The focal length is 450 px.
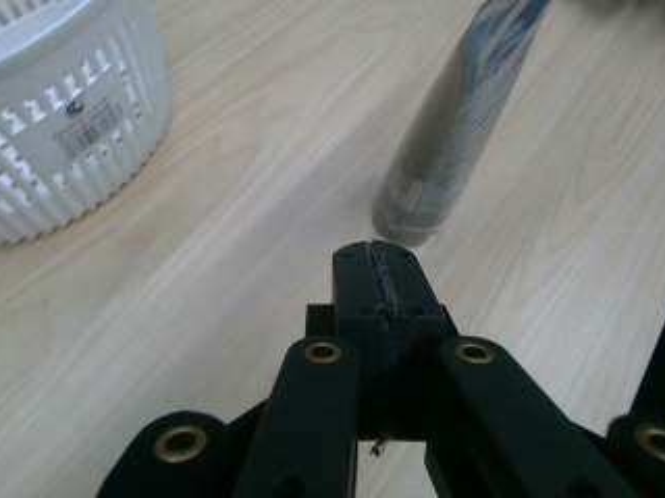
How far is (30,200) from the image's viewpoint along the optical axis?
0.191 metres

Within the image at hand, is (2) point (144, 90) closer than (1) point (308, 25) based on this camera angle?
Yes

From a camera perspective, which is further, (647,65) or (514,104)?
(647,65)

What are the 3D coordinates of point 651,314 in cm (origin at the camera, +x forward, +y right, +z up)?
(24.2, 17.1, -3.5)

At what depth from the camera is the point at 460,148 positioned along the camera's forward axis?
0.596ft

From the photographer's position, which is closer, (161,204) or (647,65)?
(161,204)

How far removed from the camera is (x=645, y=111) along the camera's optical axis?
0.307 m

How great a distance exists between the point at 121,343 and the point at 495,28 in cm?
19.8

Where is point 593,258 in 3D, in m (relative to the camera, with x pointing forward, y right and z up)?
(0.253, 0.146, -0.005)

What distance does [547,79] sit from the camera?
1.015 feet

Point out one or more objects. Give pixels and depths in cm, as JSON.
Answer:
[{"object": "tube", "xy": [456, 125], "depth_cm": 17.2}, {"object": "basket", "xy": [3, 115], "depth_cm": 15.3}]

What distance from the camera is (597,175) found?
278 mm

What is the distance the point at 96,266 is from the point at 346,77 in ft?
0.612

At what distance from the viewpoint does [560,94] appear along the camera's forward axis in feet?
1.000

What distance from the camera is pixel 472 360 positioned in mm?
72

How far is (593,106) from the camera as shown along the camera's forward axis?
30.3 centimetres

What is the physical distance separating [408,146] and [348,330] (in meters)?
0.131

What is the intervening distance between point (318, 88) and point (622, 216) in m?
0.199
